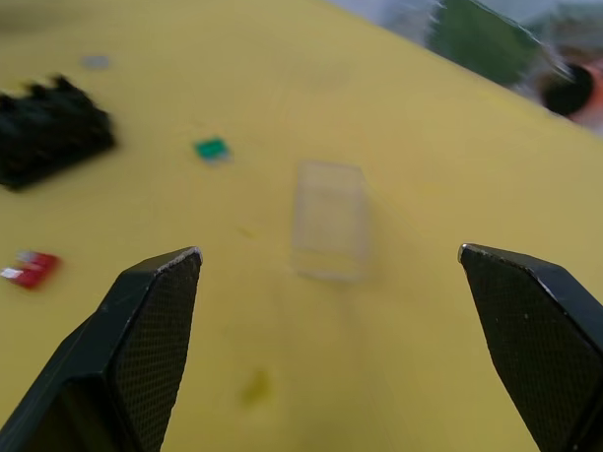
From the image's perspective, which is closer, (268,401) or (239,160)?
(268,401)

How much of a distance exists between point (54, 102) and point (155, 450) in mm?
220

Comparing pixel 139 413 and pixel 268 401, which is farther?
pixel 268 401

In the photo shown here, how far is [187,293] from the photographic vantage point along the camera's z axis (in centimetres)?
9.2

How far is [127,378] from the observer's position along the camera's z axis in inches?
2.39

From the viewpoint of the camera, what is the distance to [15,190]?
0.679 ft

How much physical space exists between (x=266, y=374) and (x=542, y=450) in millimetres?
102

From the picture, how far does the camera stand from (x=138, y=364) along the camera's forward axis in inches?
2.51

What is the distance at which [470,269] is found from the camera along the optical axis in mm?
100

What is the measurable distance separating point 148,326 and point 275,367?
0.10 m

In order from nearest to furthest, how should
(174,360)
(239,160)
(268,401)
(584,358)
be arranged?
(584,358)
(174,360)
(268,401)
(239,160)

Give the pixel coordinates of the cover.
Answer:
(329, 219)

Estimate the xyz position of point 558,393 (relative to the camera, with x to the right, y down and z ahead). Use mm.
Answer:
(44, 29, 67)

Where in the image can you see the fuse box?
[41, 136]

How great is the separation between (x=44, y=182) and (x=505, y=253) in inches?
9.00

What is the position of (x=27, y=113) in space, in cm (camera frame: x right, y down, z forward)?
(-15.1, -6.2, 21.3)

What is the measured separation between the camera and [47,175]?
216mm

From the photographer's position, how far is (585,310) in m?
0.07

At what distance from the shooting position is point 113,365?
5.8 cm
